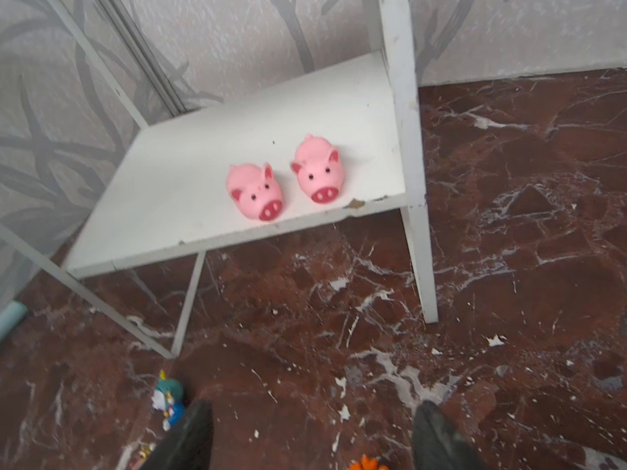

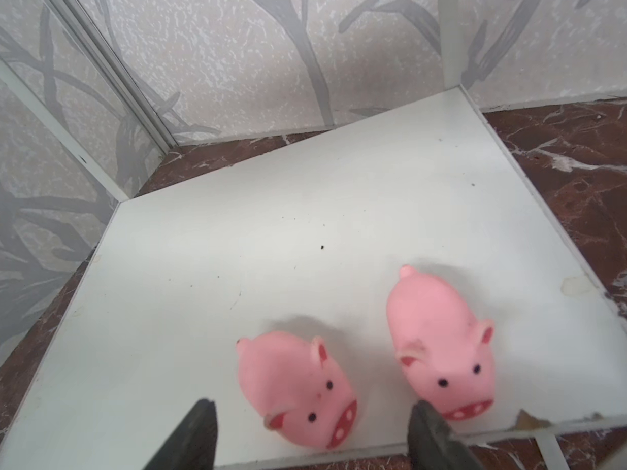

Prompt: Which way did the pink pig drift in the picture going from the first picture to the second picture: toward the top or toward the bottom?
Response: toward the bottom

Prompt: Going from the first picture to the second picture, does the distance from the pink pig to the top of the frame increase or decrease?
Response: increase

